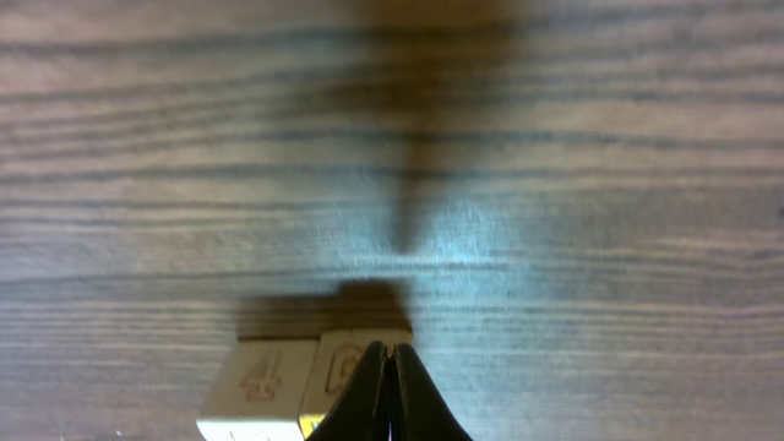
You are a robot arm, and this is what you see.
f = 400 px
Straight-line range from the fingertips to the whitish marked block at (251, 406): 5 cm.
